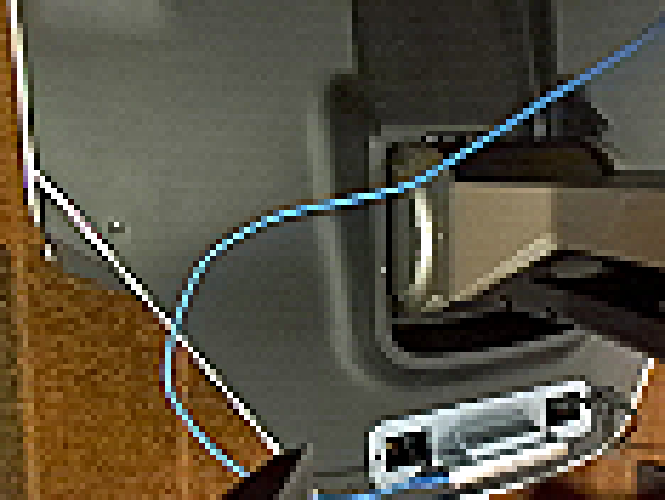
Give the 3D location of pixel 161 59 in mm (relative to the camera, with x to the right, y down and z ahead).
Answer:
(-116, -131, 366)

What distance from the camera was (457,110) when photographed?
446mm

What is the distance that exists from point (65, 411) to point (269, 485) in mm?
662

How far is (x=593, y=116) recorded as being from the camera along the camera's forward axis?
0.440m

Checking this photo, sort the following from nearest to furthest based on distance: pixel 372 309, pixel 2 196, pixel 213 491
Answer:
pixel 372 309 < pixel 2 196 < pixel 213 491

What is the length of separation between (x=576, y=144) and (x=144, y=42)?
31.1 centimetres

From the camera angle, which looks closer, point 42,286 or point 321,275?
point 321,275

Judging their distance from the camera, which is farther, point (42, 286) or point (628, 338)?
point (42, 286)

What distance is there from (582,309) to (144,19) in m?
0.333

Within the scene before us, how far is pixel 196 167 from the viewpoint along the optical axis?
371 millimetres

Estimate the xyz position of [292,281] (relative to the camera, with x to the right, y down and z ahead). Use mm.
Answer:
(-28, 23, 380)

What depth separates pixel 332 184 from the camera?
378mm

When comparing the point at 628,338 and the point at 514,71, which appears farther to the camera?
the point at 514,71

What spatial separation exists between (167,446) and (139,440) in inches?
1.44

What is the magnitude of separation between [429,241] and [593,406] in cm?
28.5

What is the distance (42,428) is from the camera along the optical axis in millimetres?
669

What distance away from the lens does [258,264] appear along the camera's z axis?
376 millimetres

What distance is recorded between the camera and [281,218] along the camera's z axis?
0.362 m

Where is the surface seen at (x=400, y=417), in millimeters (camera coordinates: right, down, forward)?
(55, 134, 409)

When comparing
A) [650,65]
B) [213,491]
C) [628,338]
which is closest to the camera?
[628,338]

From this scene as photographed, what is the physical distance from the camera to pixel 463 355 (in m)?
0.396

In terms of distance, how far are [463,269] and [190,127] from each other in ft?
0.698

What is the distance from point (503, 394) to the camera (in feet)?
1.419
